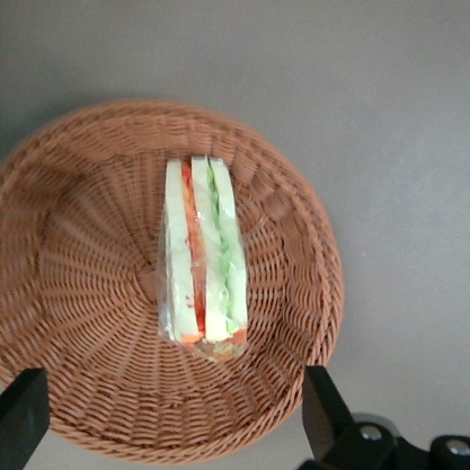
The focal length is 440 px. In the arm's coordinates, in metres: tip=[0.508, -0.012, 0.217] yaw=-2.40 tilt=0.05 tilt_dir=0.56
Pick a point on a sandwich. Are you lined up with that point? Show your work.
Sandwich: pixel (203, 259)
Where the gripper would land: (218, 289)
Offset right in the image ≈ -0.011 m
Offset up in the image ≈ 0.015 m
Image right, in the arm's axes = (cos(yaw), sin(yaw)) = (cos(-2.40), sin(-2.40)) = (-0.737, -0.675)
Image up, in the arm's axes = (-sin(yaw), cos(yaw)) = (0.675, -0.737)
Move = offset right × image right + offset up × image up = -0.011 × (-0.737, -0.675) + 0.015 × (0.675, -0.737) = (0.018, -0.004) m
Target = tip + move = (0.508, -0.012) + (0.018, -0.004) = (0.526, -0.016) m
Distance to move = √(0.018² + (-0.004)²) = 0.018 m
Lined up (within 0.02 m)? 0.018 < 0.02, so yes
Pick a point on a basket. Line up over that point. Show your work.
Basket: pixel (70, 281)
Where the gripper would land: (218, 289)
Offset right in the image ≈ -0.137 m
Offset up in the image ≈ -0.024 m
Image right, in the arm's axes = (cos(yaw), sin(yaw)) = (cos(-2.40), sin(-2.40)) = (-0.737, -0.675)
Image up, in the arm's axes = (-sin(yaw), cos(yaw)) = (0.675, -0.737)
Move = offset right × image right + offset up × image up = -0.137 × (-0.737, -0.675) + (-0.024) × (0.675, -0.737) = (0.085, 0.110) m
Target = tip + move = (0.508, -0.012) + (0.085, 0.110) = (0.593, 0.098) m
Distance to move = √(0.085² + 0.110²) = 0.139 m
Lined up before moving (within 0.02 m)? 0.139 ≥ 0.02, so no
